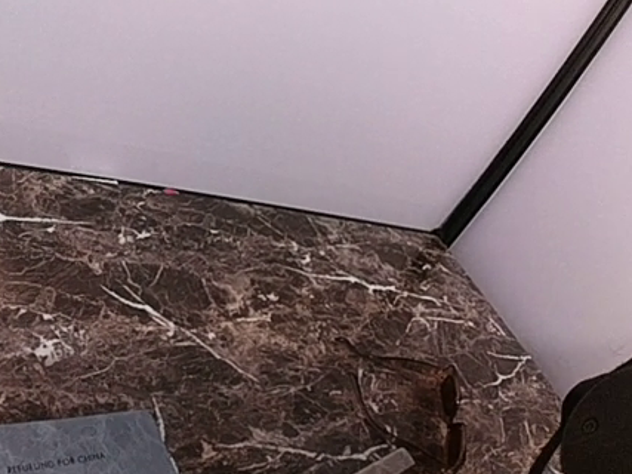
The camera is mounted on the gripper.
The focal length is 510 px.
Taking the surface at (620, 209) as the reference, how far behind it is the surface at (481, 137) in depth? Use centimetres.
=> 11.7
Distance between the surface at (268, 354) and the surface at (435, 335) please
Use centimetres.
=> 28.1
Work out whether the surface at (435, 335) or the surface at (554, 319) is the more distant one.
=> surface at (554, 319)
